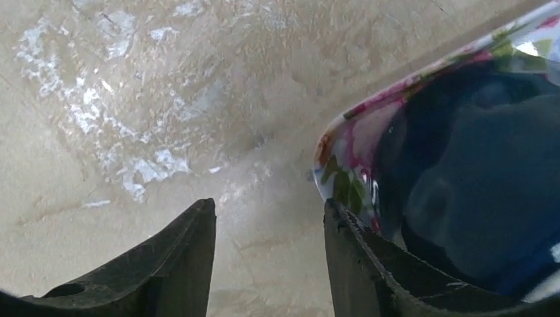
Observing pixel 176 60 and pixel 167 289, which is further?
pixel 176 60

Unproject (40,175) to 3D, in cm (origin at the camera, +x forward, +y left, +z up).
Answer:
(17.3, 9.7, -0.7)

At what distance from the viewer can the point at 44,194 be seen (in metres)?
0.177

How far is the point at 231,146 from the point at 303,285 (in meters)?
0.072

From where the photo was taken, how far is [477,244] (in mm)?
91

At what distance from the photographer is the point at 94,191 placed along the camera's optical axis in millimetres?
175

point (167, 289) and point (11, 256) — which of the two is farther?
point (11, 256)

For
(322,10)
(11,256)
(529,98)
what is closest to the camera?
(529,98)

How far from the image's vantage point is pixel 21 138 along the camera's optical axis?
16.7cm

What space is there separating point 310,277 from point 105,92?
4.43 inches

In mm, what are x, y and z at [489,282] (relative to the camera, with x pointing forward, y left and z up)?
(86, -41, -24)

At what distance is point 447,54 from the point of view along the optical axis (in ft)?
0.478

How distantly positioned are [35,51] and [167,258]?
0.108 m

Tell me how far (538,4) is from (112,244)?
0.602 ft

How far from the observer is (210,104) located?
0.518 ft

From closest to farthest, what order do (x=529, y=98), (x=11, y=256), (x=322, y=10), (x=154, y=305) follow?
(x=154, y=305) < (x=529, y=98) < (x=322, y=10) < (x=11, y=256)

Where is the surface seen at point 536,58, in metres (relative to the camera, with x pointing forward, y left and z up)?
(0.139, -0.082, 0.032)

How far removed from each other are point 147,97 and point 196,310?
83 mm

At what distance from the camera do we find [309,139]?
0.529 feet

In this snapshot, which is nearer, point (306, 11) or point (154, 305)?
point (154, 305)

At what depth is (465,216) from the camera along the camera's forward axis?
0.317 ft

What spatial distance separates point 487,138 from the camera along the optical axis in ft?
0.350

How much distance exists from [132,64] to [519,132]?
0.123m
